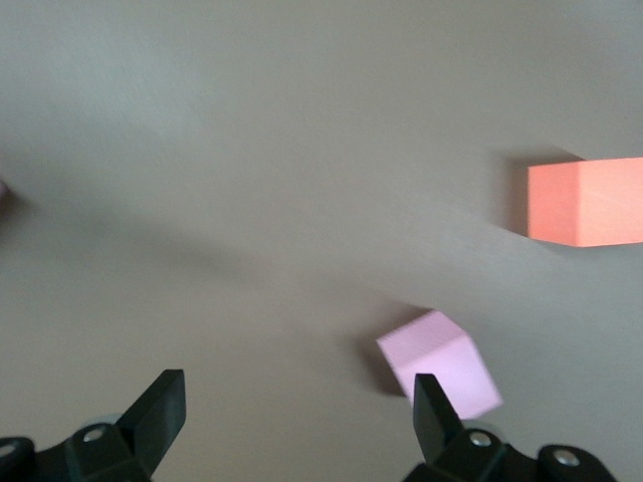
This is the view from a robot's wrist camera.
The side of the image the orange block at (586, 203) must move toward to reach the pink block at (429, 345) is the left.
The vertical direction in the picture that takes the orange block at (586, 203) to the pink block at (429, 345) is down.
